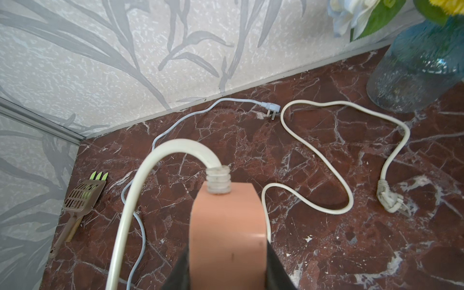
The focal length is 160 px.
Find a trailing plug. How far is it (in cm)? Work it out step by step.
Position in the image: (389, 198)
Endpoints: (385, 208), (398, 194)
Size in pixels = sqrt((398 - 385)^2 + (208 - 194)^2) = 19 px
True size ≈ 3.4 cm
Distance from the camera = focal length * true size / size in pixels = 160 * 3.4 / 19 = 28.6 cm
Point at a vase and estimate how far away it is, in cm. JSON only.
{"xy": [414, 75], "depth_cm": 30.2}
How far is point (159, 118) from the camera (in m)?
0.56
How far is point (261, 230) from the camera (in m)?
0.07
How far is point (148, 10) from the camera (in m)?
0.34
